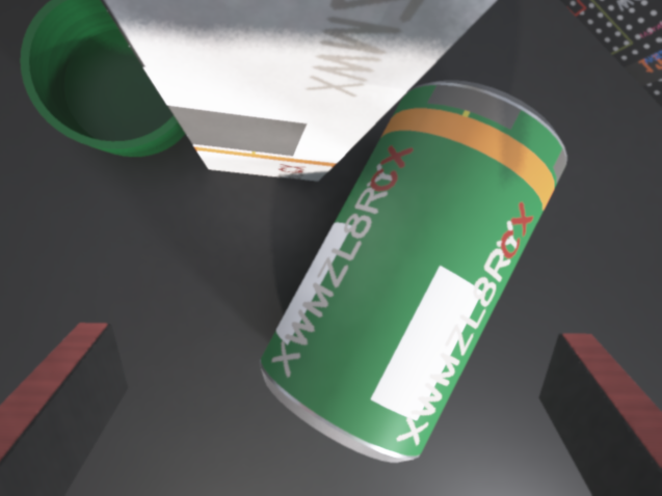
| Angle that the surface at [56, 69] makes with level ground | 85° |
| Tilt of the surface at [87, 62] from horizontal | 0° |
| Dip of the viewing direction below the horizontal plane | 80° |
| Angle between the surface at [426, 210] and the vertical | 65° |
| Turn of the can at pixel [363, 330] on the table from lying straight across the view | 61° |
